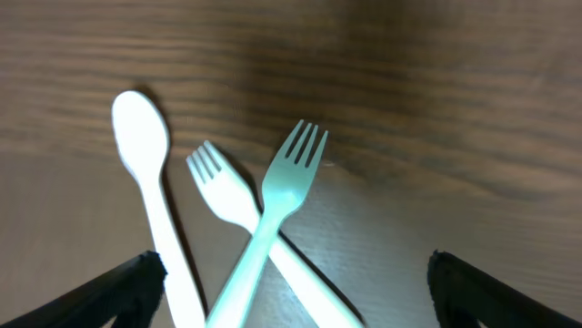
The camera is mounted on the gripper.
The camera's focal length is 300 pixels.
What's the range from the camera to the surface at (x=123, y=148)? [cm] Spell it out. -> Nineteen centimetres
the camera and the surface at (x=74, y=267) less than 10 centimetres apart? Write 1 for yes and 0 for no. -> 0
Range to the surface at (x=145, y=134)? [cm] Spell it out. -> Nineteen centimetres
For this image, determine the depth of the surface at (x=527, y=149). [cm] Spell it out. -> Seventeen centimetres
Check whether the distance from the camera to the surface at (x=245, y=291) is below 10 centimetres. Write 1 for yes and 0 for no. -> 0
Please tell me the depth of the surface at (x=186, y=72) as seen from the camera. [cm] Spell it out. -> Nineteen centimetres
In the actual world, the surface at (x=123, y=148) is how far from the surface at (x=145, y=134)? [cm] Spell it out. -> Two centimetres
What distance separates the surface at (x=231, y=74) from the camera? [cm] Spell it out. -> Eighteen centimetres
